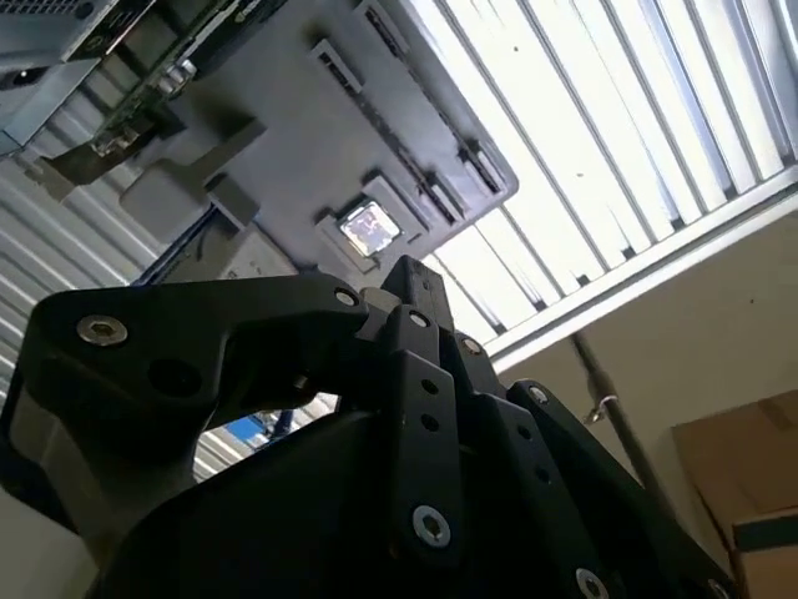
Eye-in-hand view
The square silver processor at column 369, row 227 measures 3.5 centimetres across.
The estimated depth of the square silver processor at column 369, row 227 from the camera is 35.4 centimetres.
